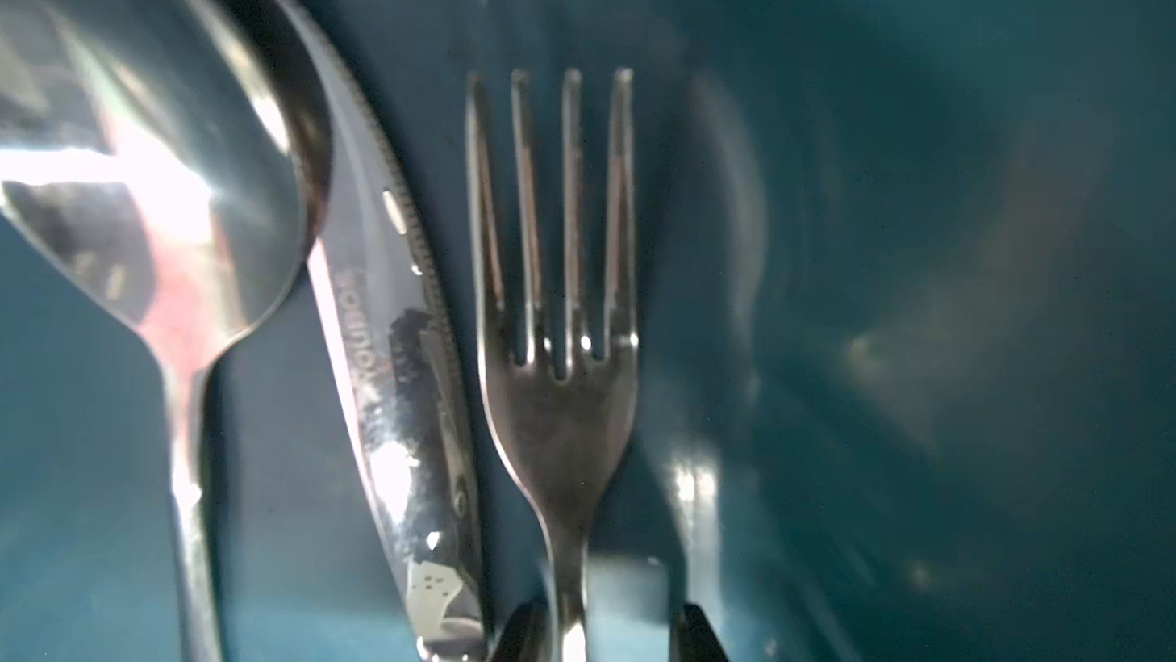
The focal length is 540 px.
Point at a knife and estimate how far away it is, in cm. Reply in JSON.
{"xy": [373, 262], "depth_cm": 7.1}
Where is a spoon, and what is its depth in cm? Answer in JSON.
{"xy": [98, 85], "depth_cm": 6.1}
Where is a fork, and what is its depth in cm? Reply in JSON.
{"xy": [560, 408], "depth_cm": 8.0}
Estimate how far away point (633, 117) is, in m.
0.069
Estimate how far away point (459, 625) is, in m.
0.090
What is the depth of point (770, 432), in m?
0.088
